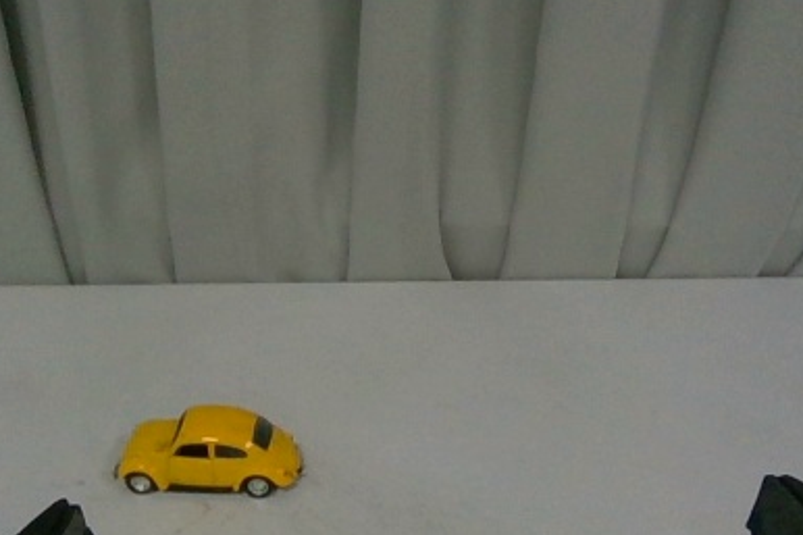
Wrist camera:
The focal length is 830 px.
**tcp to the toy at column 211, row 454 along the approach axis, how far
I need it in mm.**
286 millimetres

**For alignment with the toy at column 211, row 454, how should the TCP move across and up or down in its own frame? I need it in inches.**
Left: 2.7 inches and down: 8.9 inches

